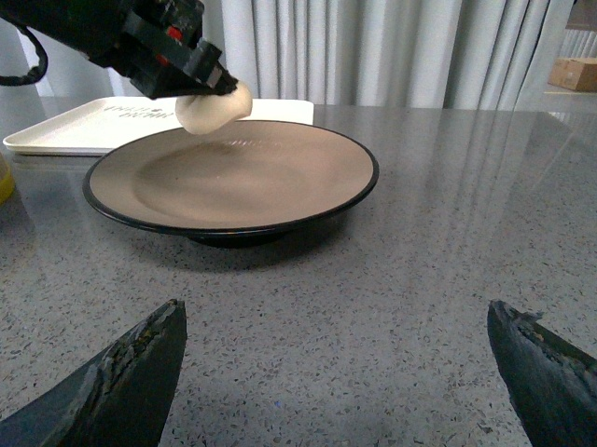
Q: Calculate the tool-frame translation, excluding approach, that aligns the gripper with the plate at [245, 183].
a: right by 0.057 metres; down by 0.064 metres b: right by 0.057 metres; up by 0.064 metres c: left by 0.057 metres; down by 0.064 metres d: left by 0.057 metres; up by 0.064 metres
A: c
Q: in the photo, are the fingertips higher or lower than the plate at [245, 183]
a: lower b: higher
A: a
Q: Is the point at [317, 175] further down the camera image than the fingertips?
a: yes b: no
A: b
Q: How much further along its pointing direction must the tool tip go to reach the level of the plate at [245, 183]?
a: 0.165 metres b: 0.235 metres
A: b
